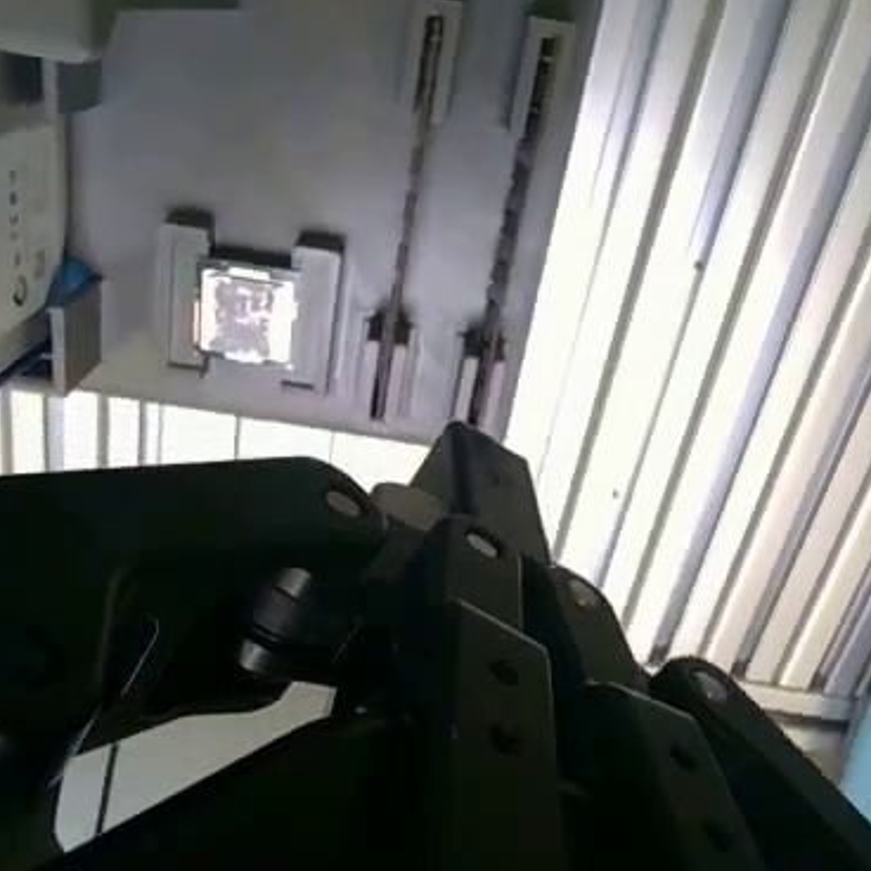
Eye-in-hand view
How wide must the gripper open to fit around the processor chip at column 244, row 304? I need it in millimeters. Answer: 36 mm
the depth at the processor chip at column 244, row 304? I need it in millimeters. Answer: 334 mm or so.
